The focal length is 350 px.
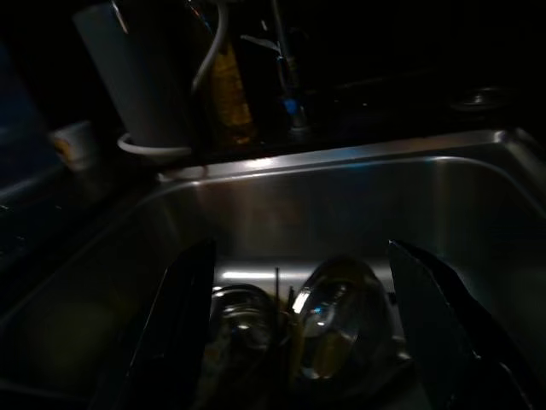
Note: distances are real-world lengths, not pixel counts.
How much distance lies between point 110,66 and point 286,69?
24.8 cm

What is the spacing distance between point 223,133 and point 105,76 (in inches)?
7.49

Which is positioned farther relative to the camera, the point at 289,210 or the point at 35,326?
the point at 289,210

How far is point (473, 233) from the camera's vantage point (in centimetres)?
40.5

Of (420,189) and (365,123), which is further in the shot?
(365,123)

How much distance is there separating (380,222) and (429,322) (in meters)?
0.407

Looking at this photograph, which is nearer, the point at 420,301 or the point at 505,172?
the point at 420,301

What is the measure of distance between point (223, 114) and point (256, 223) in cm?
18.4

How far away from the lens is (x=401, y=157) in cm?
43.5

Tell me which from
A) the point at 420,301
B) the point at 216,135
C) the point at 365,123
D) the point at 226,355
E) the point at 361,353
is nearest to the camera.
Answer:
the point at 420,301

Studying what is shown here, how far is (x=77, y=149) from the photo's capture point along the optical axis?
2.086 ft

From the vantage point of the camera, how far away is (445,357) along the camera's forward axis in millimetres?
72

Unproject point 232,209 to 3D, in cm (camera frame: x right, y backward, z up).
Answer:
(-6.3, -53.4, -1.2)

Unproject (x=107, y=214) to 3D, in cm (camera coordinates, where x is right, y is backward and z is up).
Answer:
(-23.1, -47.7, -1.8)

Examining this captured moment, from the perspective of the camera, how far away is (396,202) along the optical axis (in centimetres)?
45.3

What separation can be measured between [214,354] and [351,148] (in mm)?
306

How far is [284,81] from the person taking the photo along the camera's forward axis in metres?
0.448

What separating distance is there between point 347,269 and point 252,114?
293mm

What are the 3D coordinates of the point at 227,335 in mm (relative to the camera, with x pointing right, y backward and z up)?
(-54, -402, -155)

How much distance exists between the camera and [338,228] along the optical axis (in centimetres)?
49.7

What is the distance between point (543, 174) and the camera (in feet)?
1.027

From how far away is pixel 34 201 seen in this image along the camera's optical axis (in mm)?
547

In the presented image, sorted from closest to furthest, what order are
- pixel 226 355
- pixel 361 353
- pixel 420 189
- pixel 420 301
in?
pixel 420 301
pixel 361 353
pixel 226 355
pixel 420 189
